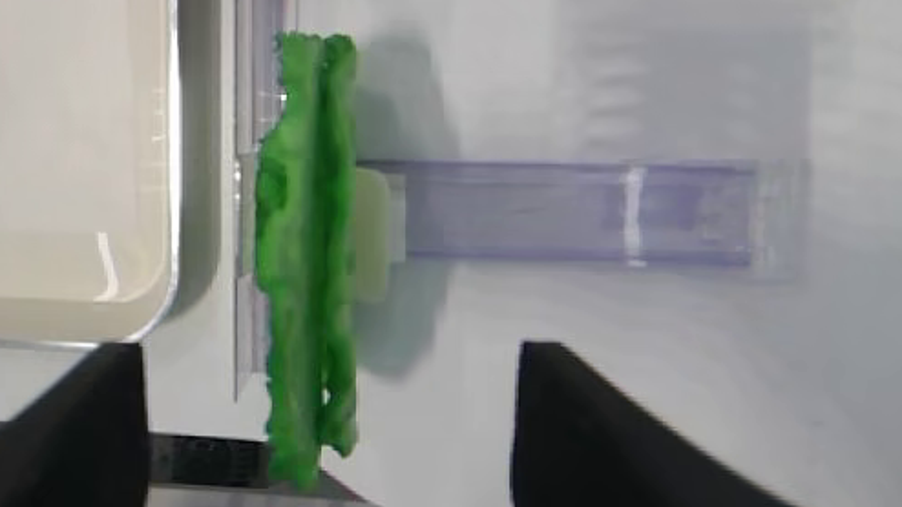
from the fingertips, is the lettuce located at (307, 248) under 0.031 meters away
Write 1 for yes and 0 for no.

0

